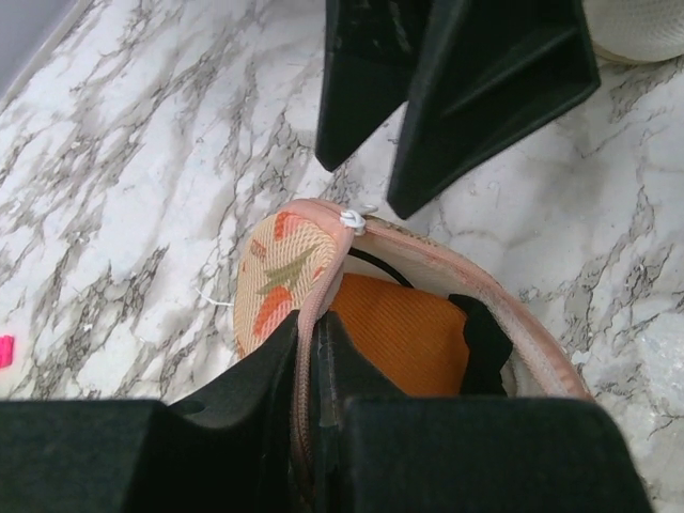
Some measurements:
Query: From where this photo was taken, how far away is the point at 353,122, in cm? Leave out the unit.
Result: 22.0
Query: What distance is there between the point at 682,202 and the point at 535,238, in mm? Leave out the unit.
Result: 85
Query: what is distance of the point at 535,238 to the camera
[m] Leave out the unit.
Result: 0.296
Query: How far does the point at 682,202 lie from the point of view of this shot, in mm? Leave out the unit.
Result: 280
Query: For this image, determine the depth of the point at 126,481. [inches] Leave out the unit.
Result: 1.2
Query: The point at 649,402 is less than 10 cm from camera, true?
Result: no
